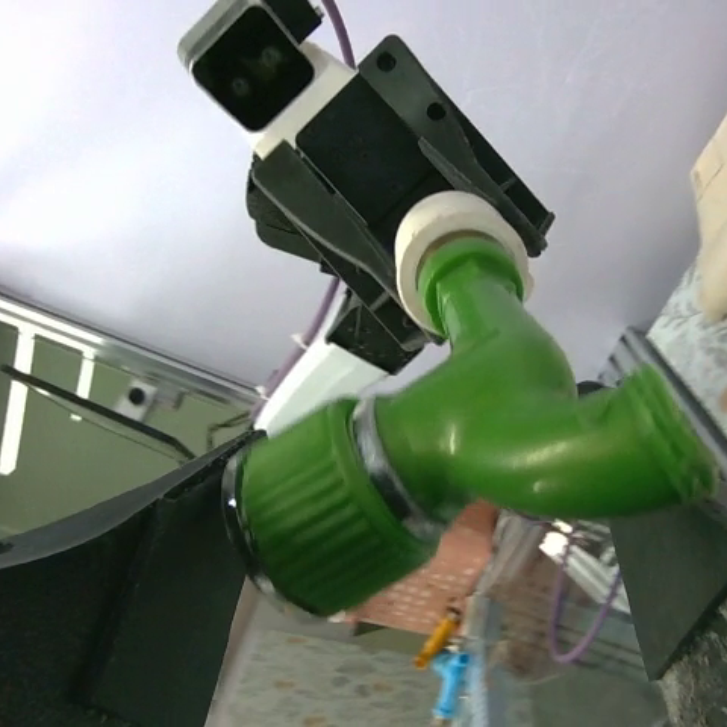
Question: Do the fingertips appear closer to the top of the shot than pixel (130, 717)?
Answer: yes

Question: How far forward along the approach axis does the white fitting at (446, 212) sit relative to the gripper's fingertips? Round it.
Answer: ~5 centimetres

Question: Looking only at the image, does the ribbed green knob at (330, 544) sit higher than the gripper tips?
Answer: no

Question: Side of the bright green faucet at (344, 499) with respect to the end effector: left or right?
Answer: left

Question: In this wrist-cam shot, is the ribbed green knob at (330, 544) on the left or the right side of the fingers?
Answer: left

